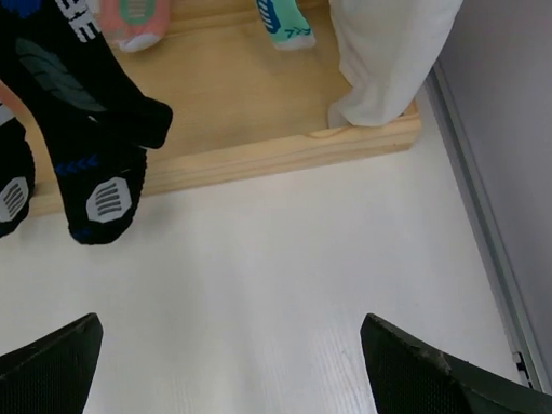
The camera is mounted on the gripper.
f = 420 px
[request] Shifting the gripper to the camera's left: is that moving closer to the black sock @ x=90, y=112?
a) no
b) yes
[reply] b
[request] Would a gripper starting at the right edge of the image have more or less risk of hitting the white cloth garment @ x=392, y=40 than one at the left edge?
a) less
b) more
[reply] b
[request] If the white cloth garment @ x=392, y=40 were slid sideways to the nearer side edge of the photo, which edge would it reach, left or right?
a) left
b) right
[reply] b
